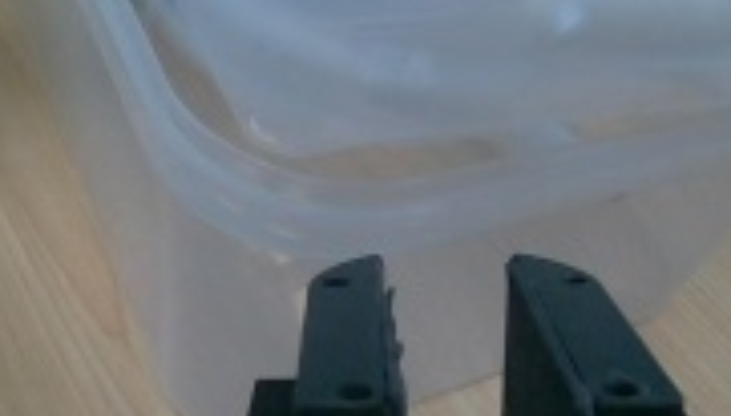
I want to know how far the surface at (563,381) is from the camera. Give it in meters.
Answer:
0.078 meters
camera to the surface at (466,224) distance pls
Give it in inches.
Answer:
6.6 inches
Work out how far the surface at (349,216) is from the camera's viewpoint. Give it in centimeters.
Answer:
15.3 centimeters
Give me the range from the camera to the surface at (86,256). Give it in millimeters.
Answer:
250 millimeters
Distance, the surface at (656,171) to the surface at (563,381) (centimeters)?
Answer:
12.1 centimeters
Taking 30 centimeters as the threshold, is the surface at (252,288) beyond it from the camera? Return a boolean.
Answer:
false
